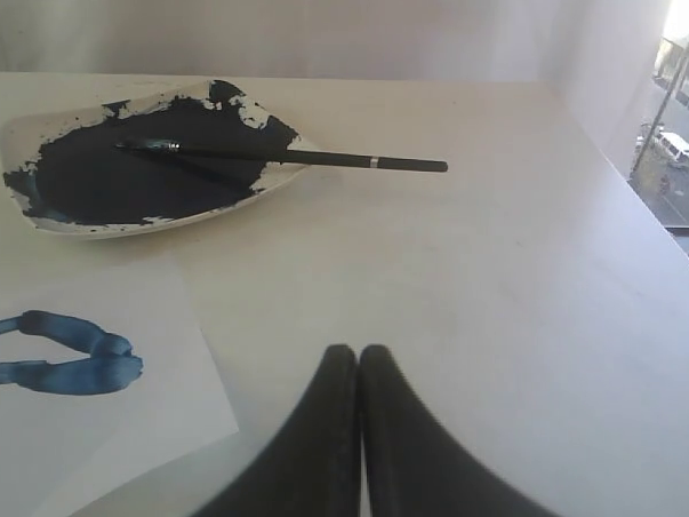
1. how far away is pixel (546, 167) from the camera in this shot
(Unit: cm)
around 54.6 cm
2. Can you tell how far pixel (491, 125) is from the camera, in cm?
around 62.4 cm
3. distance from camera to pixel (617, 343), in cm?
around 35.9 cm
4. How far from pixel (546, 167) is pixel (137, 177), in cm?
around 38.2 cm
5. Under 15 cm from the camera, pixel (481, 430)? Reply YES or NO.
NO
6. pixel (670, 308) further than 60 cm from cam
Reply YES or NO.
NO
